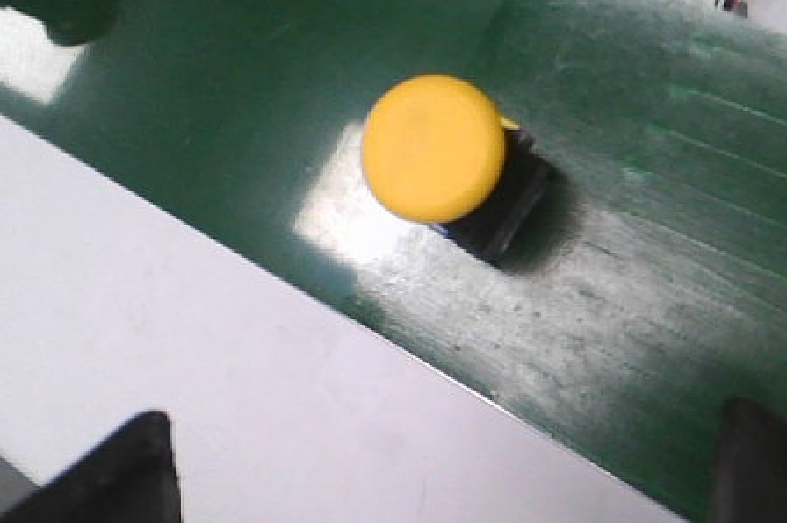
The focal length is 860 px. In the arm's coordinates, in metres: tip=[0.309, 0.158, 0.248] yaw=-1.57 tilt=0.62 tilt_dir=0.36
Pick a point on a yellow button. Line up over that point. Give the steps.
Yellow button: pixel (434, 143)
Spot straight below the gripper: (590, 442)
Gap right in the picture ≈ -0.024 m
Gap up in the picture ≈ 0.073 m
Picture right, in the arm's axes = (cos(yaw), sin(yaw)) = (cos(-1.57), sin(-1.57)) = (0.001, -1.000)
Picture up, in the arm's axes = (-sin(yaw), cos(yaw)) = (1.000, 0.001)
Move = gap right * picture right + gap up * picture up = -0.024 * (0.001, -1.000) + 0.073 * (1.000, 0.001) = (0.073, 0.024) m
Target = tip + move = (0.309, 0.158) + (0.073, 0.024) = (0.382, 0.182) m
Distance to move = sqrt(0.073^2 + 0.024^2) = 0.077 m
Lined up before moving (within 0.02 m)? 0.077 >= 0.02, so no
